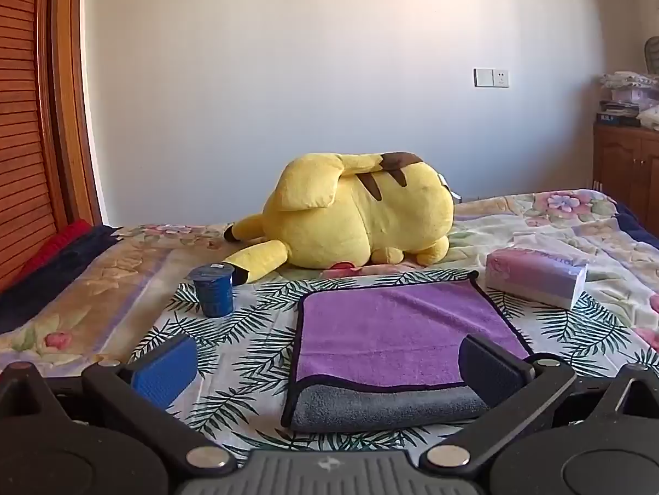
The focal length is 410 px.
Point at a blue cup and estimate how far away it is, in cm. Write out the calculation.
Location: (213, 291)
Edge pixels: (210, 264), (219, 318)
Span in pixels = √((219 - 210)² + (318 - 264)²) = 55 px
Physical span ≈ 8.1 cm
Depth = focal length × physical span / span in pixels = 410 × 8.1 / 55 = 60.4 cm
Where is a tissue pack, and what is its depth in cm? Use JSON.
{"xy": [535, 276], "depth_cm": 55.6}
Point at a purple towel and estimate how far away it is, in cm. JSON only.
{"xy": [397, 334], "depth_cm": 51.2}
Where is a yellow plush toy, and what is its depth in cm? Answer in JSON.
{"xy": [359, 214], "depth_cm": 78.6}
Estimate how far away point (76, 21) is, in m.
1.463
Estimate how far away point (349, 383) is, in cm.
37.9
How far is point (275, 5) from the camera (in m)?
1.551
